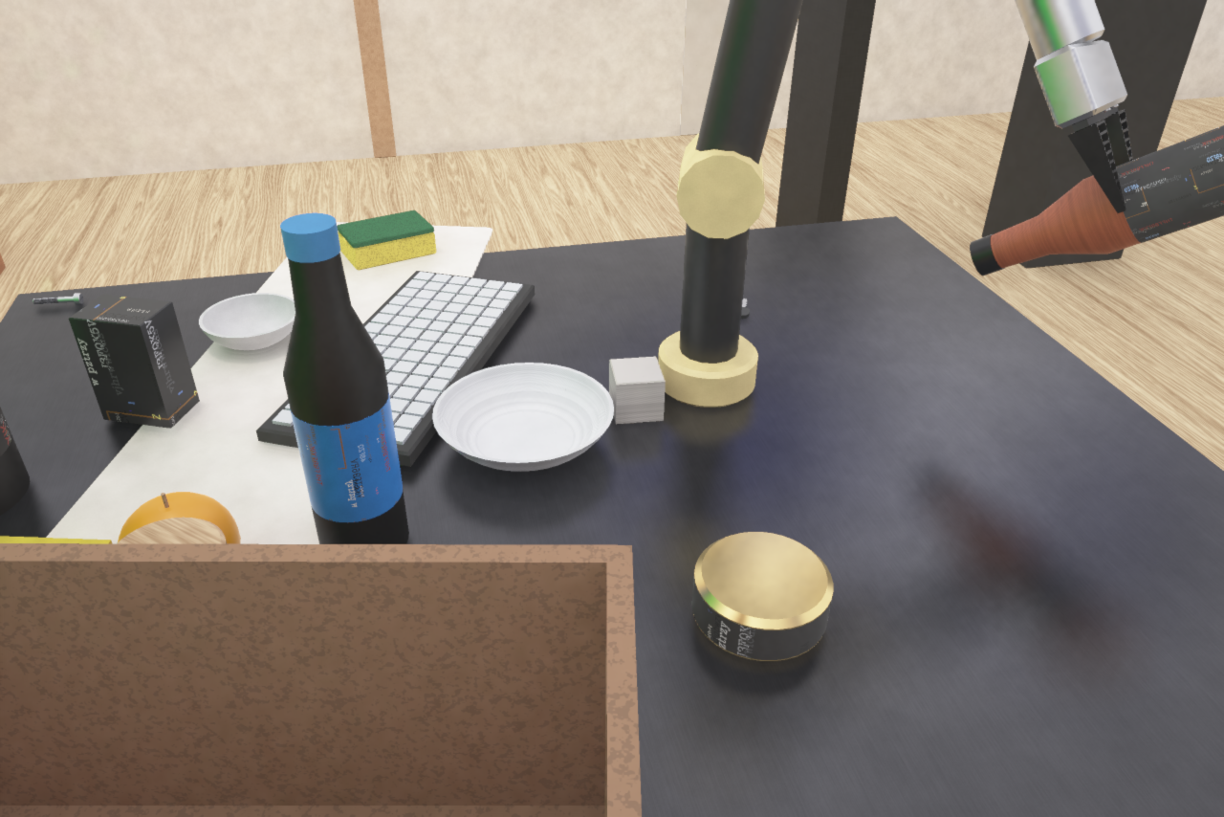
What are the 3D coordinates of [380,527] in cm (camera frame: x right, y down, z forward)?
(-15.1, 7.8, 61.2)

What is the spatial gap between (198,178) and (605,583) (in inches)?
134.72

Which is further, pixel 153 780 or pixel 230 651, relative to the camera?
pixel 153 780

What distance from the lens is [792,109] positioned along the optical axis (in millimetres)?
2319

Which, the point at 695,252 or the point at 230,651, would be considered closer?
the point at 230,651

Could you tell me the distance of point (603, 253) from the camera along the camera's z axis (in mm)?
1053

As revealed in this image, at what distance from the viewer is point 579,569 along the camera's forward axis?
1.276ft

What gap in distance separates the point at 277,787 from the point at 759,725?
256 millimetres

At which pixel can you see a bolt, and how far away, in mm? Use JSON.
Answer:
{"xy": [61, 299], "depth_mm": 933}

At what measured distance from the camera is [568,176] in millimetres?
3399

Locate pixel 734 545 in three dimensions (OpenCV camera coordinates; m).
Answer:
(0.078, 0.087, 0.597)

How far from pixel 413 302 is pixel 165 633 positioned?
53.8cm

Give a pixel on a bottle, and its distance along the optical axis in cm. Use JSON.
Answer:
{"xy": [338, 397], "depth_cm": 55.0}

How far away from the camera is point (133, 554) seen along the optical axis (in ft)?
1.27

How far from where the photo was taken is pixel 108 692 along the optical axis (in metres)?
0.43

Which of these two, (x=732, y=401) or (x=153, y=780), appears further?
(x=732, y=401)

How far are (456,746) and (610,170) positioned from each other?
3177mm

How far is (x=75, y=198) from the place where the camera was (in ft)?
10.42

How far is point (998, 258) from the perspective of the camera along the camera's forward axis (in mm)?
753
